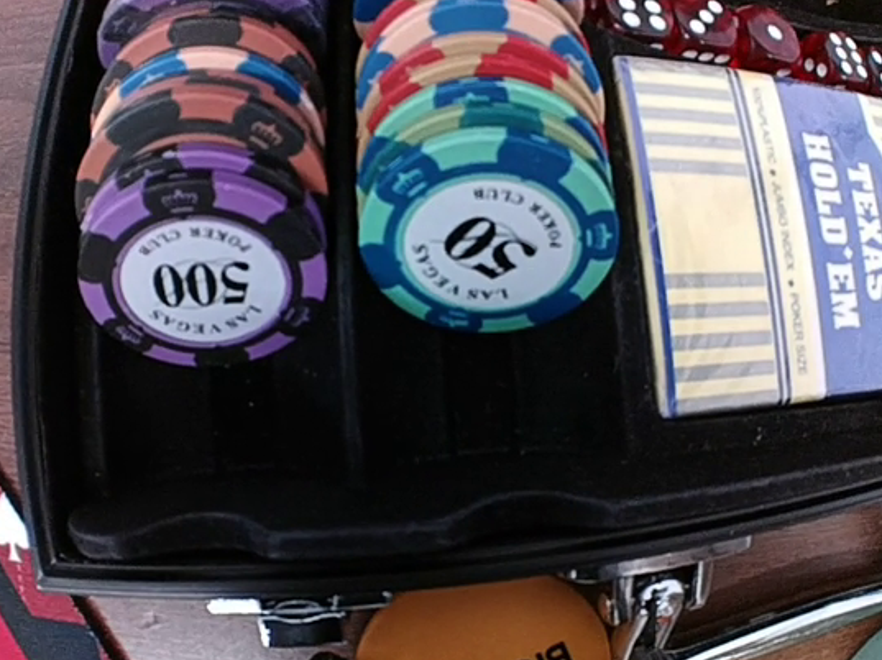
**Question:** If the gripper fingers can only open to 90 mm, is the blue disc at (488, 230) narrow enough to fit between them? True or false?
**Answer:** true

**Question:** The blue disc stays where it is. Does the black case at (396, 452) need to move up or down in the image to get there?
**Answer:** up

